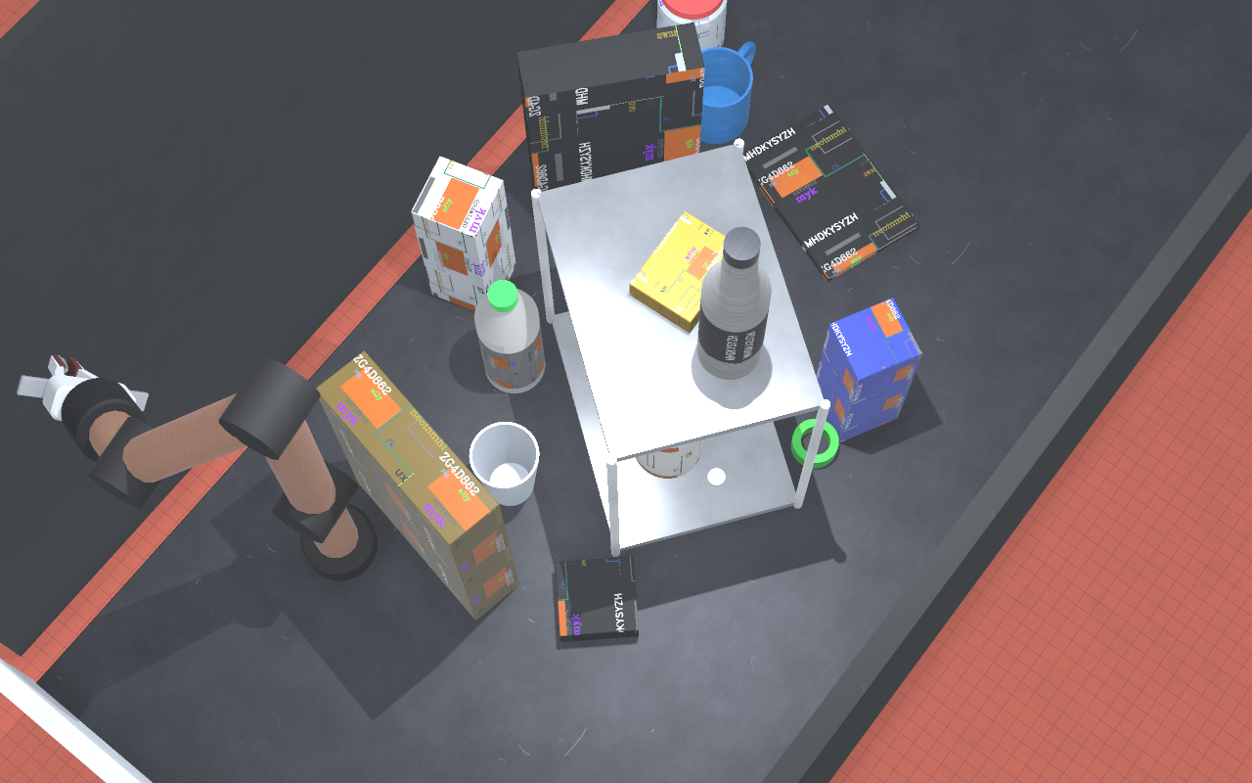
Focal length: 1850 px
The distance from the camera to the coin at x=716, y=477 is 198 cm.
The distance between the camera and the box at x=611, y=104 comes out to 188 cm.
Point x=1018, y=1 sits 220 cm from the camera.
The estimated depth of point x=32, y=356 from the camera is 225 cm.
Relative to the camera, point x=756, y=146 sits at a depth of 212 cm.
